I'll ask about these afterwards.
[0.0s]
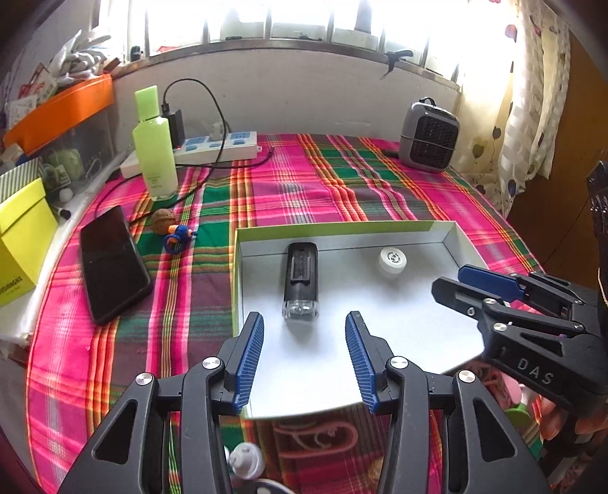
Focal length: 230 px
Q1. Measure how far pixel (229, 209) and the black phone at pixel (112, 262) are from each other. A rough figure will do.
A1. Roughly 15 cm.

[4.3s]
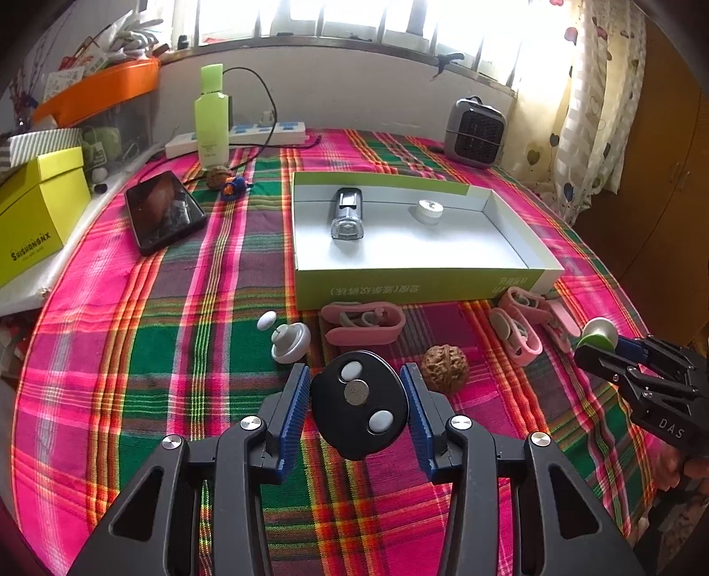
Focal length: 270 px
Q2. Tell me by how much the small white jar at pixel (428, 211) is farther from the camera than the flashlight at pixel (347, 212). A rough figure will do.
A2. Close to 3 cm.

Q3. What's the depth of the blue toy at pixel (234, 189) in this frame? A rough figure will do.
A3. Around 25 cm.

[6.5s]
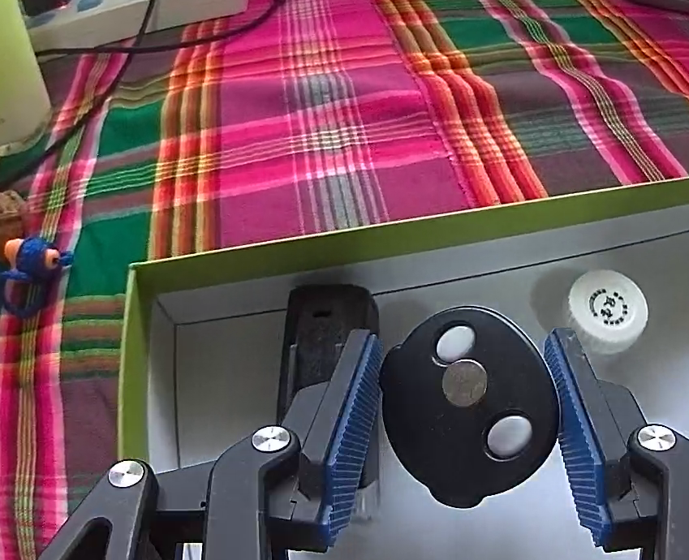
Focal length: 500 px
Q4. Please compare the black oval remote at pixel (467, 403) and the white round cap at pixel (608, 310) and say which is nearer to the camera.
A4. The closer one is the black oval remote.

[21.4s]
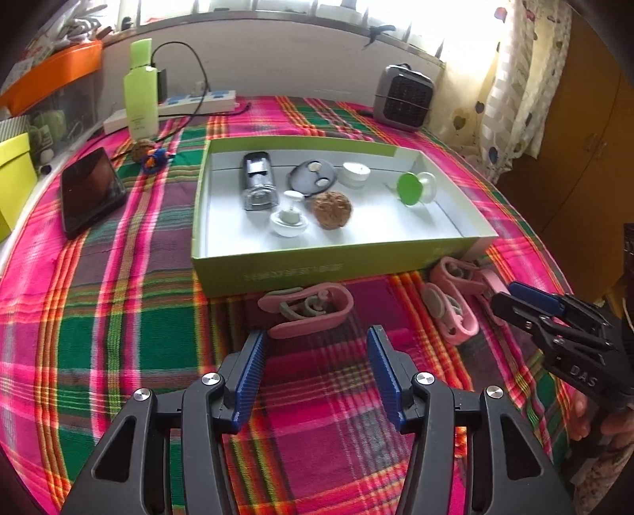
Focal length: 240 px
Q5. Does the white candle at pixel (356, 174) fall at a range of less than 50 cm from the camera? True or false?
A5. True.

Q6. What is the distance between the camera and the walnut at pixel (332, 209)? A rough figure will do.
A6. Depth: 17 cm.

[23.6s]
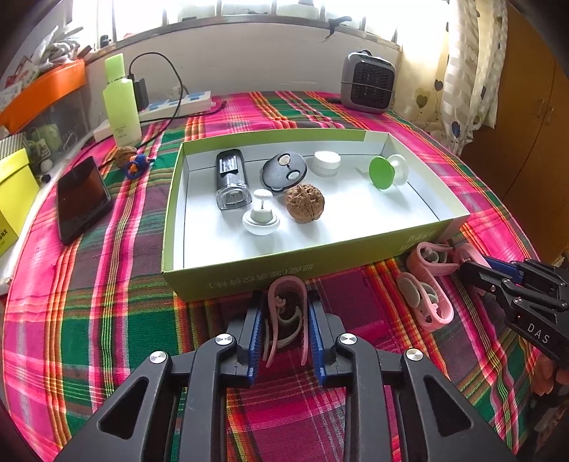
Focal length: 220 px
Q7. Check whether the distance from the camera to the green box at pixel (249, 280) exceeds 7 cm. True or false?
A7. True.

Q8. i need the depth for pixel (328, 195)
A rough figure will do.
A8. Somewhere near 19 cm.

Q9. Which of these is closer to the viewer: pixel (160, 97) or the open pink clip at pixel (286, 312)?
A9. That would be the open pink clip at pixel (286, 312).

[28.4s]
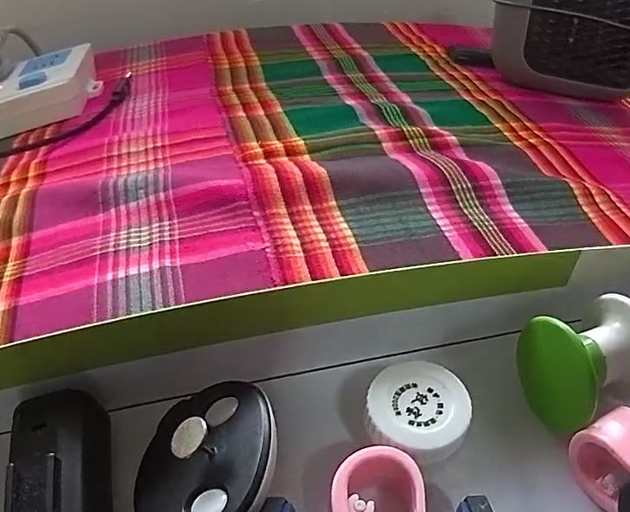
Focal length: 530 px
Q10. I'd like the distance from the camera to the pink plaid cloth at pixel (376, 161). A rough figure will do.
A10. It's about 24 cm away.

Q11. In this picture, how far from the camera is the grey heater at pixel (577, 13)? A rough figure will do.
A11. Around 29 cm.

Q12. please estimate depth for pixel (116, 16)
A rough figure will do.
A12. Its depth is about 43 cm.

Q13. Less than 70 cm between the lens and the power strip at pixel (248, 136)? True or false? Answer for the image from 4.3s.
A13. True.

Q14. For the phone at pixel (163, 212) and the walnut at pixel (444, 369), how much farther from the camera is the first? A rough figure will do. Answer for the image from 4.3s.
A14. by 8 cm

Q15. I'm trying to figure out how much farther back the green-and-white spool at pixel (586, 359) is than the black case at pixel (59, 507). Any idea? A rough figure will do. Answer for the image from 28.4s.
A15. Depth difference is 2 cm.

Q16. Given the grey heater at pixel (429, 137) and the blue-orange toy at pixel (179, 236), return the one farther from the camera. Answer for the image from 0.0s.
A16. The grey heater lies farther out.

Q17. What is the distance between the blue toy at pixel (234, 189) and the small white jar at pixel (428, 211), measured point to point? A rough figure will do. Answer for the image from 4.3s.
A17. Roughly 20 cm.

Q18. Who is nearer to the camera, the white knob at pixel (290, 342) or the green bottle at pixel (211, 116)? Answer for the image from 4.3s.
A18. The closer one is the white knob.

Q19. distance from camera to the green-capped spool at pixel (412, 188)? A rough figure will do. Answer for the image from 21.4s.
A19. I'd say 21 cm.

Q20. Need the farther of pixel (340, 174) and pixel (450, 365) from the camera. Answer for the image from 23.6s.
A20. Pixel (340, 174) lies farther out.

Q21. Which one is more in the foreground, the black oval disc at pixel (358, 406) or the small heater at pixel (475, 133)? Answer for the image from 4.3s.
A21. That would be the black oval disc.

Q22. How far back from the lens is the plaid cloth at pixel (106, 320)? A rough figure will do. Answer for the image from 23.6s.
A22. Roughly 11 cm from the viewpoint.

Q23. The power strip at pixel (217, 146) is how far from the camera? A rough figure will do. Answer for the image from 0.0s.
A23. Roughly 33 cm.

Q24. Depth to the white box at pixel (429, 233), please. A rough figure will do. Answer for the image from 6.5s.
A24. The white box at pixel (429, 233) sits about 14 cm away.

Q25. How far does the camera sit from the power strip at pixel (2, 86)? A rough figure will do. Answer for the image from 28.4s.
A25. The depth is 29 cm.

